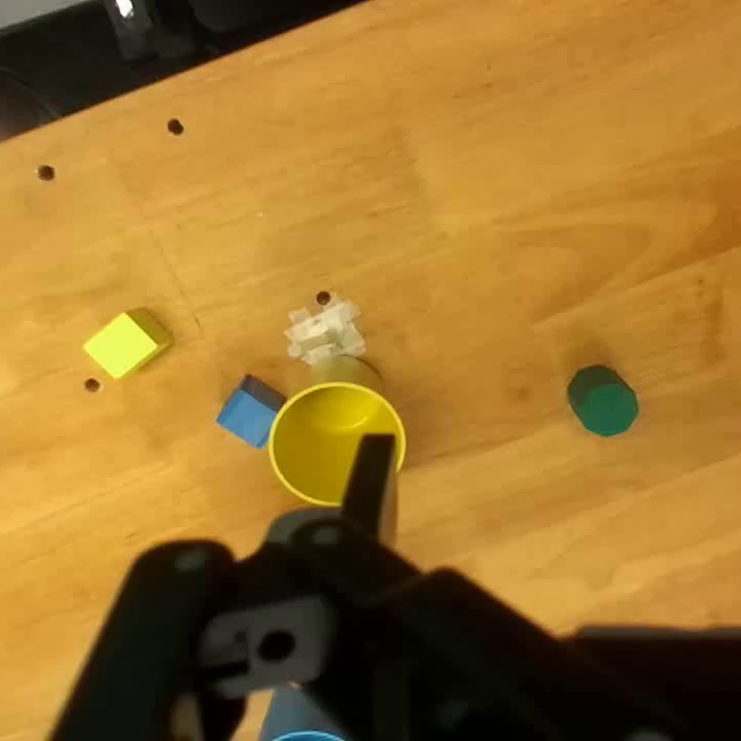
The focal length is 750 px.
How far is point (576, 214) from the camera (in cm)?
48.6
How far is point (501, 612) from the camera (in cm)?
9.1
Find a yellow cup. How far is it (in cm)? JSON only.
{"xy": [317, 449], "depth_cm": 48.7}
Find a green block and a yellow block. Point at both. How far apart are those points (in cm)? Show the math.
Green block: at (603, 401), depth: about 49.0 cm
Yellow block: at (125, 344), depth: about 45.4 cm
Difference across the image: about 29.7 cm
Depth difference = 49.0 - 45.4 = 3.6 cm
Distance = sqrt(difference across the image^2 + depth difference^2) = sqrt(29.7^2 + 3.6^2) = 29.9 cm
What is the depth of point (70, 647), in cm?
55.1
